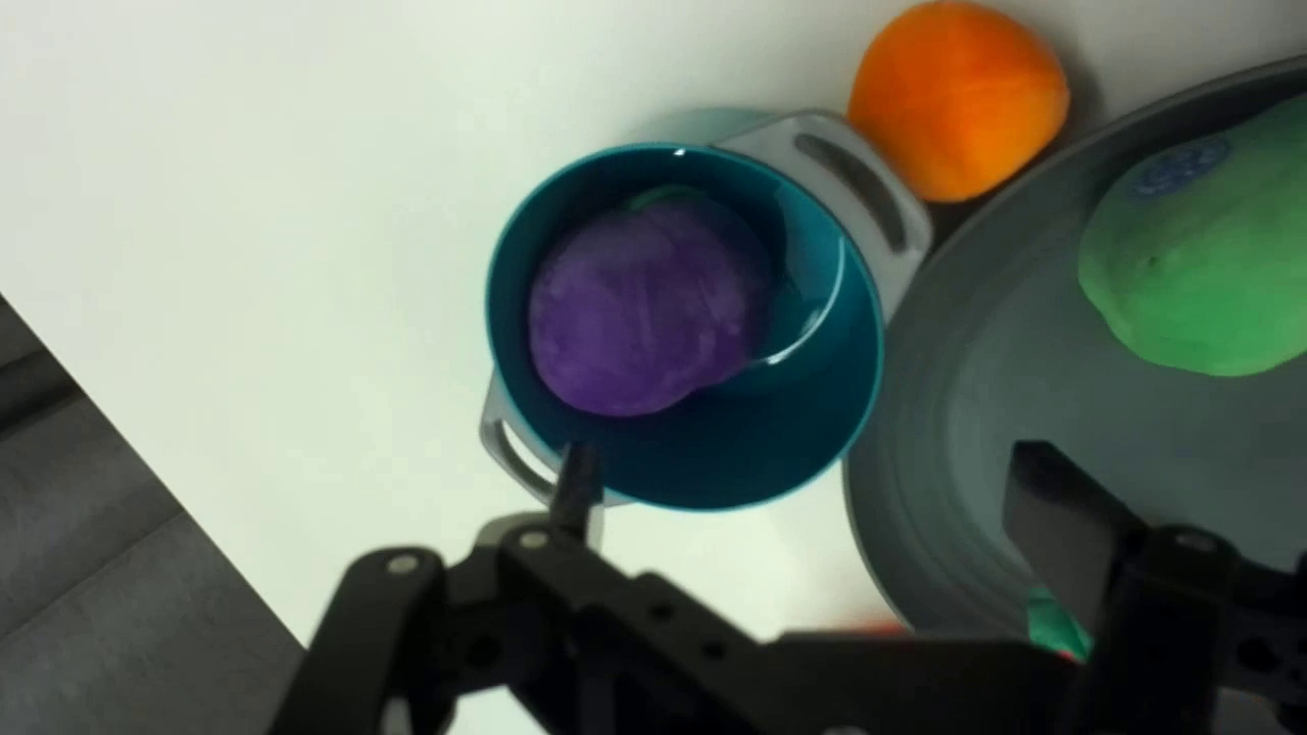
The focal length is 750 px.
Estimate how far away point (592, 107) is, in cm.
26.7
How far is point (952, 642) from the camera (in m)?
0.097
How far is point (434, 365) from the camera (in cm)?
33.9
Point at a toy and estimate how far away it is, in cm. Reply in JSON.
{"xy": [648, 306], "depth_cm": 21.8}
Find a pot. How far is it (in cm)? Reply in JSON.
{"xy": [725, 463], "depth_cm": 24.9}
